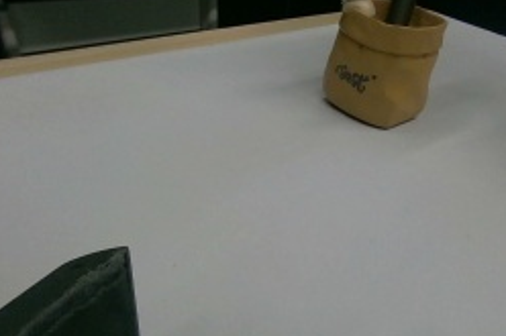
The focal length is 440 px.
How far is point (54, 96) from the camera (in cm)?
32.4
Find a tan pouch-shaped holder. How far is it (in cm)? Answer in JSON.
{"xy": [382, 56], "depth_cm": 31.3}
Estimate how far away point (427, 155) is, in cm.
32.7
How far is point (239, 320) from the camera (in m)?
0.19
